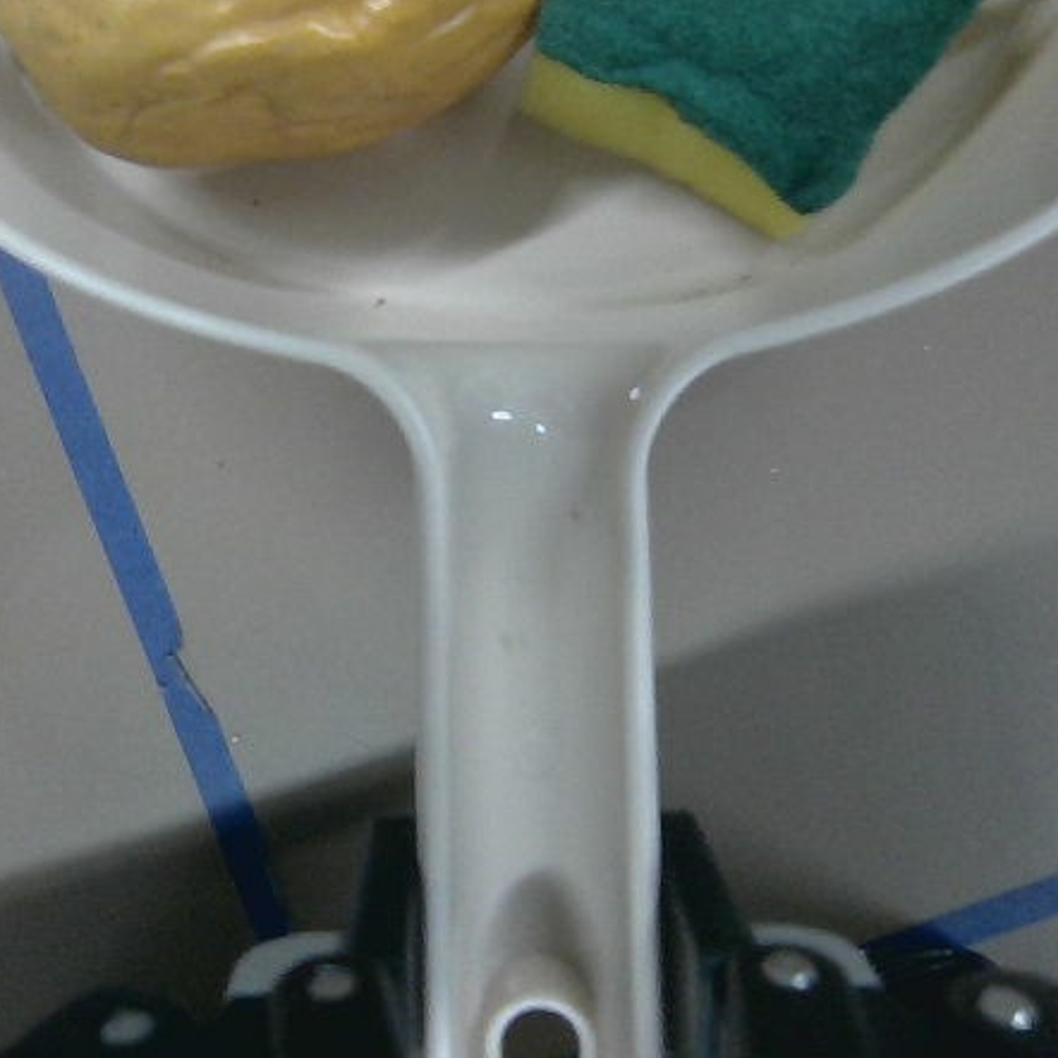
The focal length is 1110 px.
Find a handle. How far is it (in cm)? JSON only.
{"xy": [537, 745], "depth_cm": 13.8}
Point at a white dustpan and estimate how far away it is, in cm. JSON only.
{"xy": [527, 293], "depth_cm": 19.0}
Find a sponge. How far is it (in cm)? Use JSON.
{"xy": [736, 51], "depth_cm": 17.0}
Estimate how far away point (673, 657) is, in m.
0.253
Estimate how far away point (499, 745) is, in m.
0.138
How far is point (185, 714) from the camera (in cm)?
25.1
